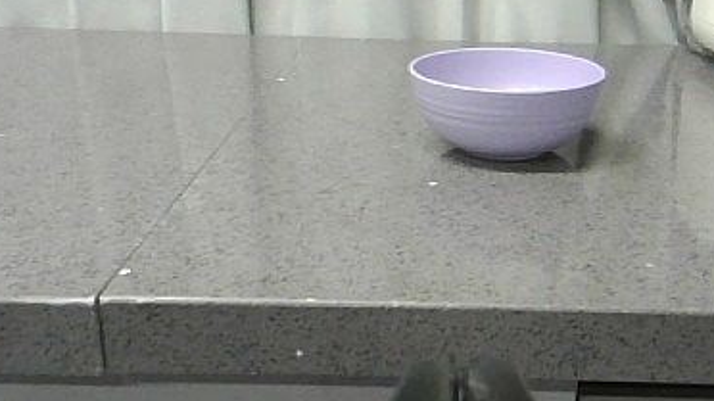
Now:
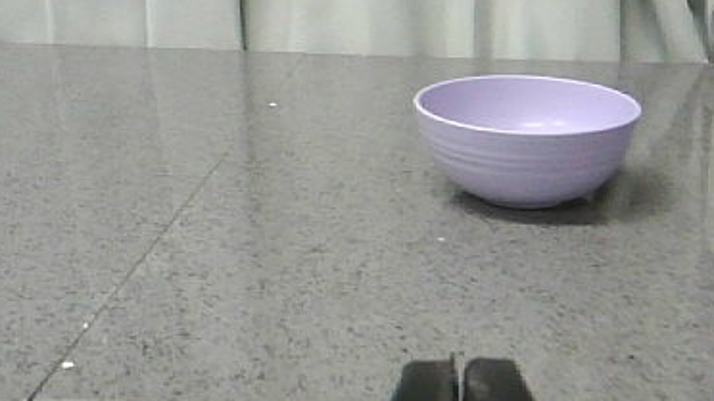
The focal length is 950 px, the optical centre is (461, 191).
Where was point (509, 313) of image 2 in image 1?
[489, 236]
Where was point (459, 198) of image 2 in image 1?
[449, 153]
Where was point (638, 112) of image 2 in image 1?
[604, 76]
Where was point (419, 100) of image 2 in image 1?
[413, 67]
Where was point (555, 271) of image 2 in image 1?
[529, 206]
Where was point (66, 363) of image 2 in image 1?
[124, 270]
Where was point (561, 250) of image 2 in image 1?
[535, 191]
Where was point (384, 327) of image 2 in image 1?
[384, 246]
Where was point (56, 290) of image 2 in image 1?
[108, 220]
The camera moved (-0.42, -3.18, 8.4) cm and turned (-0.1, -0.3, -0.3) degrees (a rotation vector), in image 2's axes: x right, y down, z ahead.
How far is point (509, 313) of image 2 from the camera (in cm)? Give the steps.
Match in image 1: (489, 236)
Lens distortion: small
Corrected for the turn = (489, 236) rotated by (0.1, 0.3, 0.3) degrees = (494, 235)
Disparity in y = 235 − 313 = -78 px
Pixels from centre = 235 − 191 = 44 px
Depth = (focal length × move down − pixels from centre × move ahead) ÷ disparity = (950 × (-3.18) − 44 × 8.4) ÷ (-78) = (-3021 − 369.6) ÷ (-78) = -3390.6 ÷ (-78) = 43.5 cm
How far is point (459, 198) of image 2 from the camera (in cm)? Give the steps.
Match in image 1: (449, 153)
Lens distortion: small
Corrected for the turn = (449, 153) rotated by (0.1, 0.3, 0.3) degrees = (454, 151)
Disparity in y = 151 − 198 = -47 px
Pixels from centre = 151 − 191 = -40 px
Depth = (focal length × move down − pixels from centre × move ahead) ÷ disparity = (950 × (-3.18) − (-40) × 8.4) ÷ (-47) = (-3021 − (-336)) ÷ (-47) = -2685 ÷ (-47) = 57.1 cm
